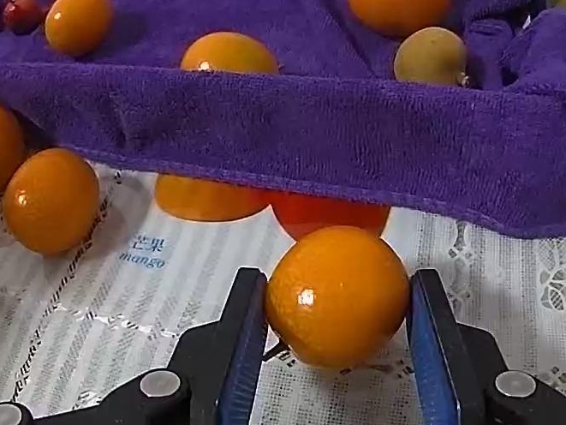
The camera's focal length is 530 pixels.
Zoomed in at the top of this image and scrolling down, which of the brownish fruit seen at (431, 57) or the orange seen at (336, 296) comes into view first? Answer: the brownish fruit
If the orange seen at (336, 296) is handed over to where the brownish fruit seen at (431, 57) sits, which way does it travel in the image, right or left? Answer: right
Someone meant to say 'the right one' of the brownish fruit seen at (431, 57) and the orange seen at (336, 296), as the camera sees them, but said 'the left one' by mistake. Which did they intend, the brownish fruit seen at (431, 57) or the orange seen at (336, 296)? Answer: the brownish fruit
Assuming the orange seen at (336, 296) and the brownish fruit seen at (431, 57) were identical in real size, which would cover fewer pixels, the brownish fruit seen at (431, 57) or the orange seen at (336, 296)? Answer: the brownish fruit
Would it be incorrect to say the orange seen at (336, 296) sits farther from the lens than the brownish fruit seen at (431, 57)? Answer: yes
Sliding a ruler held flat across the picture from its bottom edge upward, which of the brownish fruit seen at (431, 57) or the orange seen at (336, 296) does the ruler reach first? Answer: the orange
